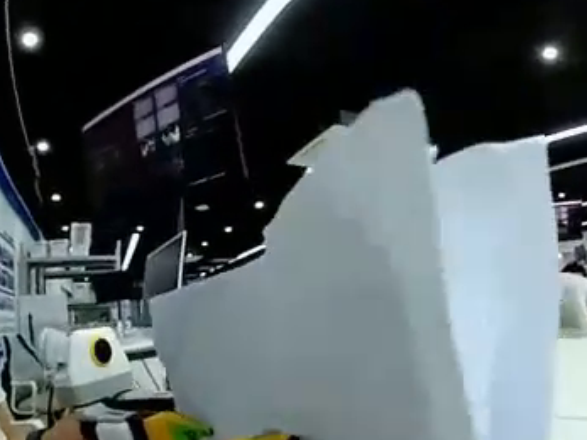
what depth is pixel x=567, y=156 at
Answer: About 12.8 feet.
At what distance from the camera does pixel x=303, y=36 appear?
Answer: About 8.5 feet.
What distance is pixel x=257, y=68 from the camera at?
Answer: About 9.6 feet.
